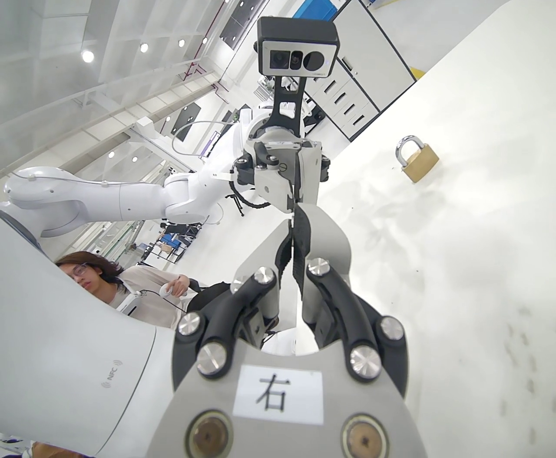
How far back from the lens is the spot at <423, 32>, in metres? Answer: About 2.181 metres.
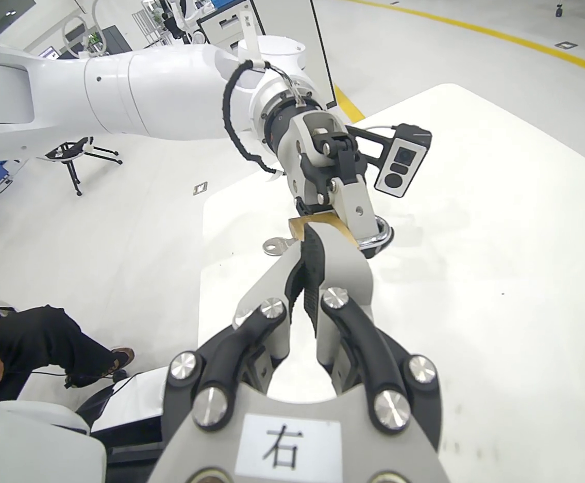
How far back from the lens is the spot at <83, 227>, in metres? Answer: About 2.910 metres.
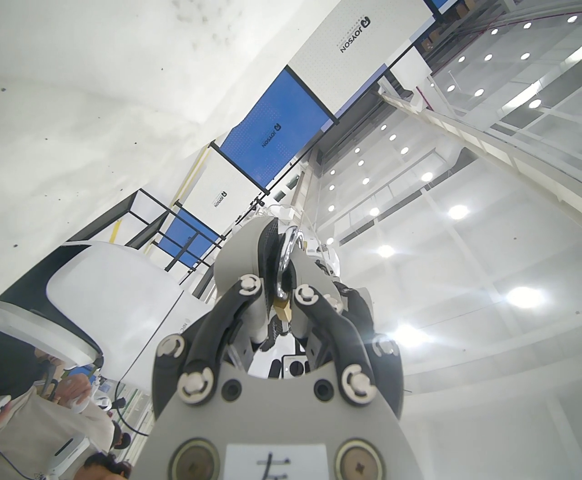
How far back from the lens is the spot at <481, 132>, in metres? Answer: About 7.166 metres.
